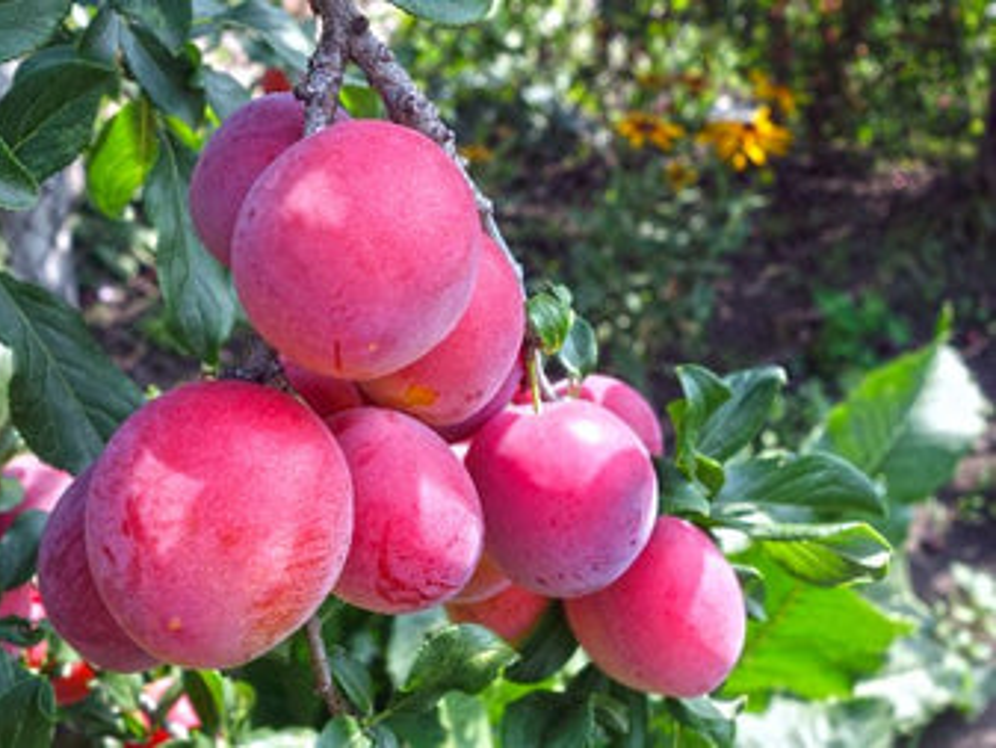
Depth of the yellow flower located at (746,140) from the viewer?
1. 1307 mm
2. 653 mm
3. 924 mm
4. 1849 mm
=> 1. 1307 mm
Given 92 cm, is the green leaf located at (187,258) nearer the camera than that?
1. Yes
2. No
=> 1. Yes
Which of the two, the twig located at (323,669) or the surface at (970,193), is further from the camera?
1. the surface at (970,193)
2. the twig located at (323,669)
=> 1. the surface at (970,193)
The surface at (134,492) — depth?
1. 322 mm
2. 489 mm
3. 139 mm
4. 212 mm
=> 1. 322 mm
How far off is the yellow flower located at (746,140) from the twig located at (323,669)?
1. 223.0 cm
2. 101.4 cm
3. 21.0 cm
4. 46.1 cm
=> 2. 101.4 cm
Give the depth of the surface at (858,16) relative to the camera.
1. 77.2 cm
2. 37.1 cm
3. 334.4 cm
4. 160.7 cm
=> 4. 160.7 cm
